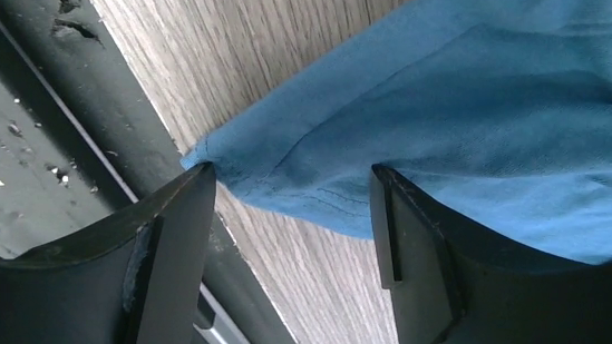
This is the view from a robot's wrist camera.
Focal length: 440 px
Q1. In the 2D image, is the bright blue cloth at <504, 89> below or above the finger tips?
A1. Above.

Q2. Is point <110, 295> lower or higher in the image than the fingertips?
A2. Lower.

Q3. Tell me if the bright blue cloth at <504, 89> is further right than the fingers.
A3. Yes.

